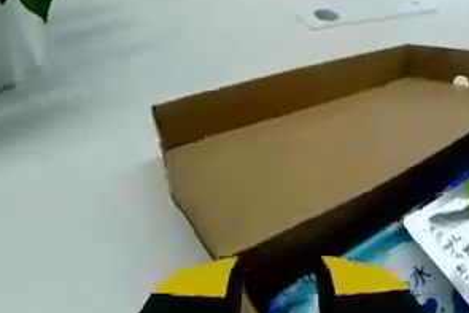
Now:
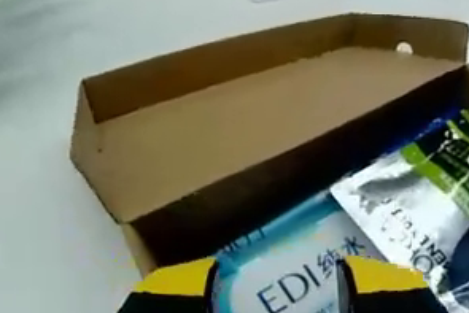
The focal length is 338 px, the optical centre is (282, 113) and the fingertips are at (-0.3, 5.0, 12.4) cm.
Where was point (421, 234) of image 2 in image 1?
out of view
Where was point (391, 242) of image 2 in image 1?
[458, 270]
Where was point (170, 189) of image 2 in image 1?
[261, 223]
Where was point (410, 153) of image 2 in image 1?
out of view
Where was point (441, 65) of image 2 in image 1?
out of view
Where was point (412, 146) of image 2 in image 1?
out of view
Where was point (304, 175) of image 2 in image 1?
[379, 207]
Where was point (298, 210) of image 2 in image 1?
[373, 240]
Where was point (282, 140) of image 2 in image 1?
[361, 174]
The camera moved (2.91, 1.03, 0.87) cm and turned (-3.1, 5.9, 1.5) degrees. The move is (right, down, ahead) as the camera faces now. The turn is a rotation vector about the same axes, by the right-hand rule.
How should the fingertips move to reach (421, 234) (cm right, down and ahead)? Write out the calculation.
Same point in image 1: out of view, so can't triangulate
Depth ≈ 18.1 cm
Right of the camera ≈ 8.4 cm
Down from the camera ≈ 7.3 cm
Offset = (right, down, depth) - fingertips = (8.4, 7.3, 18.1) - (-0.3, 5.0, 12.4) = (8.7, 2.3, 5.7) cm
Between the fingers? no
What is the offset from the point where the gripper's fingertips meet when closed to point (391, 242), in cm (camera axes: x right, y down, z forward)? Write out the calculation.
Same point in image 1: (458, 270)
Lens distortion: too large to triangulate
Depth ≈ 17.9 cm
Right of the camera ≈ 6.4 cm
Down from the camera ≈ 7.5 cm
Offset = (right, down, depth) - fingertips = (6.4, 7.5, 17.9) - (-0.3, 5.0, 12.4) = (6.7, 2.5, 5.5) cm
Between the fingers? no
